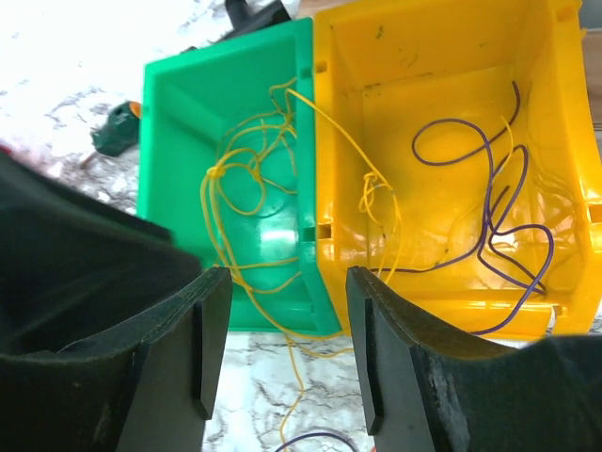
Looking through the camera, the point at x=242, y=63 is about 9.1 inches away.
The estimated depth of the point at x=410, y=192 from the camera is 9.6 inches.
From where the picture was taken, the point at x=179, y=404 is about 3.5 inches away.
